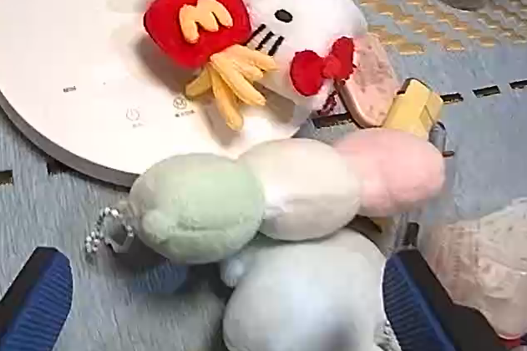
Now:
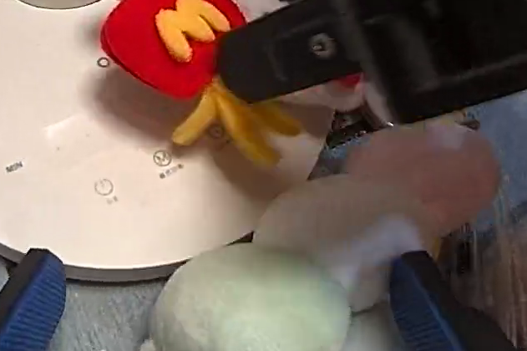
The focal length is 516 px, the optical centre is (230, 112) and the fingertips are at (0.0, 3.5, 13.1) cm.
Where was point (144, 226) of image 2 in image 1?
[156, 147]
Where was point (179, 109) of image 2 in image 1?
[187, 74]
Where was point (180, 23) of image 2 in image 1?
[196, 16]
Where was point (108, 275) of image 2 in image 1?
[122, 178]
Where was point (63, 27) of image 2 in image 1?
out of view
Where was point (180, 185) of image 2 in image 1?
[188, 124]
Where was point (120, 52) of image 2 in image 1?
[151, 27]
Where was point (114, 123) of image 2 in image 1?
[148, 73]
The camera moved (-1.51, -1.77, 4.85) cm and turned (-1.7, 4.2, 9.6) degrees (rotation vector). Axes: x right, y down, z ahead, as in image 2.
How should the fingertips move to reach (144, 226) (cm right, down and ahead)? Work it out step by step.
Match in image 1: (156, 147)
Lens distortion: small
Without the rotation = (156, 147) rotated by (1.7, -4.2, -9.6) degrees = (123, 147)
Parallax in y = 147 - 226 = -79 px
Pixels from centre = 147 - 112 = 35 px
Depth = (focal length · move down - pixels from centre · move ahead) / parallax = (516 · (-1.77) - 35 · 4.85) / (-79) = (-913.32 - 169.75) / (-79) = -1083.07 / (-79) = 13.7 cm
Right of the camera = (x - centre x) · depth / focal length = (144 - 230) · 13.7 / 516 = -2.3 cm
Down from the camera = (y - centre y) · depth / focal length = (226 - 112) · 13.7 / 516 = 3.0 cm
Offset = (right, down, depth) - fingertips = (-2.3, 3.0, 13.7) - (0.0, 3.5, 13.1) = (-2.3, -0.5, 0.6) cm
Is that point where the fingertips would close? maybe
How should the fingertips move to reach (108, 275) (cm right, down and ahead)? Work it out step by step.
Match in image 1: (122, 178)
Lens distortion: too large to triangulate
Estimated depth ≈ 13.0 cm
Right of the camera ≈ -3.2 cm
Down from the camera ≈ 4.3 cm
Offset = (right, down, depth) - fingertips = (-3.2, 4.3, 13.0) - (0.0, 3.5, 13.1) = (-3.2, 0.8, -0.1) cm
Is that point where the fingertips would close? maybe
